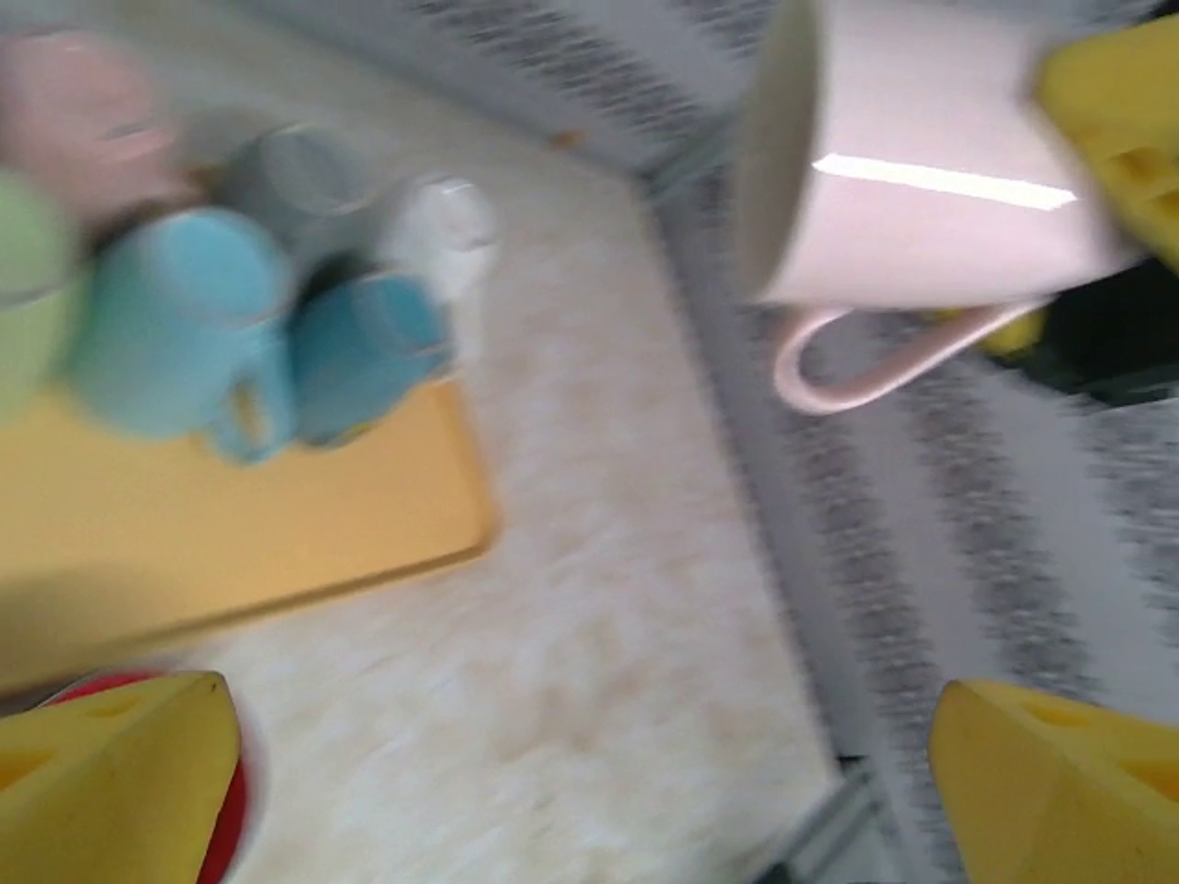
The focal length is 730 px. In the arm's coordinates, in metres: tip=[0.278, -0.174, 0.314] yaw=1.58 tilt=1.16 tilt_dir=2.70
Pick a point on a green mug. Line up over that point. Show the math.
Green mug: pixel (43, 271)
Going straight down, the gripper lands at: (31, 803)
Error right in the picture: about -0.070 m
Error up in the picture: about 0.165 m
Picture right, in the arm's axes = (cos(yaw), sin(yaw)) = (cos(1.58), sin(1.58)) = (-0.009, 1.000)
Picture up, in the arm's axes = (-sin(yaw), cos(yaw)) = (-1.000, -0.009)
Move = error right * picture right + error up * picture up = -0.070 * (-0.009, 1.000) + 0.165 * (-1.000, -0.009) = (-0.164, -0.071) m
Target = tip + move = (0.278, -0.174) + (-0.164, -0.071) = (0.114, -0.245) m
Distance to move = sqrt((-0.164)^2 + (-0.071)^2) = 0.179 m
Already lined up (within 0.02 m)? 0.179 >= 0.02, so no
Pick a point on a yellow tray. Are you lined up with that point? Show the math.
Yellow tray: pixel (137, 544)
Going straight down, the gripper lands at: (31, 803)
Error right in the picture: about 0.007 m
Error up in the picture: about 0.111 m
Picture right, in the arm's axes = (cos(yaw), sin(yaw)) = (cos(1.58), sin(1.58)) = (-0.009, 1.000)
Picture up, in the arm's axes = (-sin(yaw), cos(yaw)) = (-1.000, -0.009)
Move = error right * picture right + error up * picture up = 0.007 * (-0.009, 1.000) + 0.111 * (-1.000, -0.009) = (-0.111, 0.006) m
Target = tip + move = (0.278, -0.174) + (-0.111, 0.006) = (0.167, -0.168) m
Distance to move = sqrt((-0.111)^2 + 0.006^2) = 0.111 m
Lined up (within 0.02 m)? 0.111 >= 0.02, so no
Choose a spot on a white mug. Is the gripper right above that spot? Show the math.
White mug: pixel (907, 183)
Going straight down, the gripper lands at: (31, 803)
Error right in the picture: about 0.069 m
Error up in the picture: about 0.124 m
Picture right, in the arm's axes = (cos(yaw), sin(yaw)) = (cos(1.58), sin(1.58)) = (-0.009, 1.000)
Picture up, in the arm's axes = (-sin(yaw), cos(yaw)) = (-1.000, -0.009)
Move = error right * picture right + error up * picture up = 0.069 * (-0.009, 1.000) + 0.124 * (-1.000, -0.009) = (-0.125, 0.068) m
Target = tip + move = (0.278, -0.174) + (-0.125, 0.068) = (0.153, -0.106) m
Distance to move = sqrt((-0.125)^2 + 0.068^2) = 0.142 m
Lined up (within 0.02 m)? 0.142 >= 0.02, so no
